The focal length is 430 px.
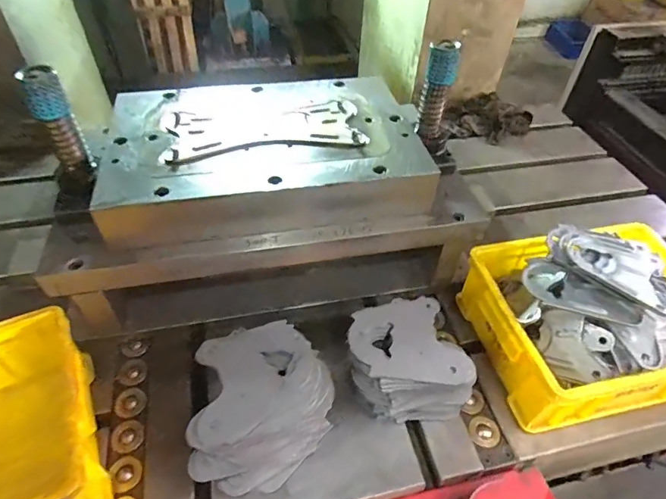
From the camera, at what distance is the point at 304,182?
597 millimetres

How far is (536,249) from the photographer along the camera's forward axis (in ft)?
2.416

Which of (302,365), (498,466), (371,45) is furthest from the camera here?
(371,45)

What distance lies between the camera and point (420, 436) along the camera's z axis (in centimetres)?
63.0

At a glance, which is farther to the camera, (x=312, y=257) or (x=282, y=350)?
(x=312, y=257)

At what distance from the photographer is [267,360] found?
1.830 ft

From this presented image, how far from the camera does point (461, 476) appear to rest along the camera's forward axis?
59.5 cm

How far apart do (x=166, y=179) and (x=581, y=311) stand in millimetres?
609

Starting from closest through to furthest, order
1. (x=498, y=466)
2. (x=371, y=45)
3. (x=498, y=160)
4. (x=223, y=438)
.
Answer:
(x=223, y=438) → (x=498, y=466) → (x=498, y=160) → (x=371, y=45)

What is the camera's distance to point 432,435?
63.3 centimetres

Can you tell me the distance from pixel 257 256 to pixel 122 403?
306 mm

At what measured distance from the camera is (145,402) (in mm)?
663

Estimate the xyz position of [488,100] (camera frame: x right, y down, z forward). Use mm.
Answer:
(449, -432, 1255)

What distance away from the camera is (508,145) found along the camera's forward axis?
1170 mm

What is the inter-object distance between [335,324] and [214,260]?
27.0 cm

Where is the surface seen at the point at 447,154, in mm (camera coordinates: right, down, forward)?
(200, -166, 760)

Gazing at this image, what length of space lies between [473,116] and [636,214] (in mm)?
472

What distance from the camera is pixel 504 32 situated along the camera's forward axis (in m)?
1.140

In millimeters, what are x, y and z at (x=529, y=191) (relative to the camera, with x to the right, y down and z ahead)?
(488, -145, 1077)

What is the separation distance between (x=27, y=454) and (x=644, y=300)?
2.850ft

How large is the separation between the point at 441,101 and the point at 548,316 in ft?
1.221

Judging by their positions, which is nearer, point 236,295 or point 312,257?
point 312,257

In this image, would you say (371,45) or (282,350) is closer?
(282,350)
